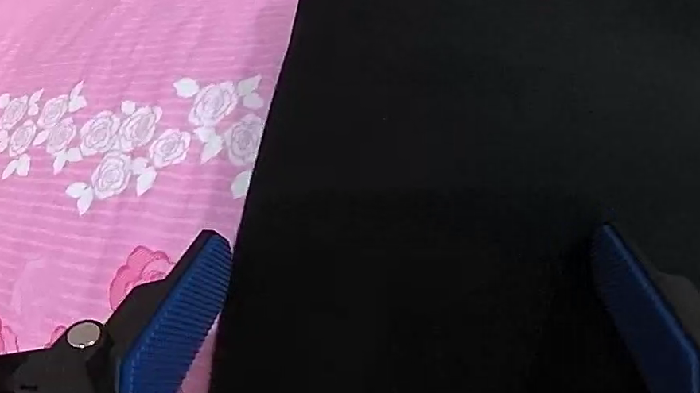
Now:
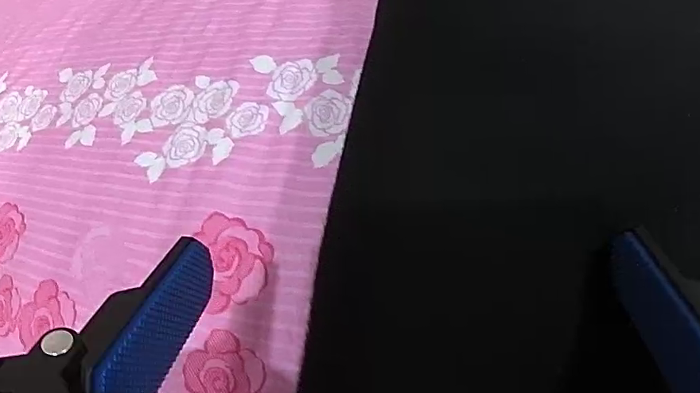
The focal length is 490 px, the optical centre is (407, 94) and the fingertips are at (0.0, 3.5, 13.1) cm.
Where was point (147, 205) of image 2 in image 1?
[78, 237]
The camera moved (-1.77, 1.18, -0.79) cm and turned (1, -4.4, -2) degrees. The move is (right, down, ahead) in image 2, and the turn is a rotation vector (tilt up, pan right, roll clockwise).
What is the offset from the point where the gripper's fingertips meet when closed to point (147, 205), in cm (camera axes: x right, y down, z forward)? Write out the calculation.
Same point in image 1: (78, 237)
Lens distortion: too large to triangulate
Depth by eye: about 18.1 cm
Right of the camera: about -10.9 cm
Down from the camera: about 4.7 cm
Offset = (right, down, depth) - fingertips = (-10.9, 4.7, 18.1) - (0.0, 3.5, 13.1) = (-10.9, 1.2, 5.0) cm
Is that point where the fingertips would close? no
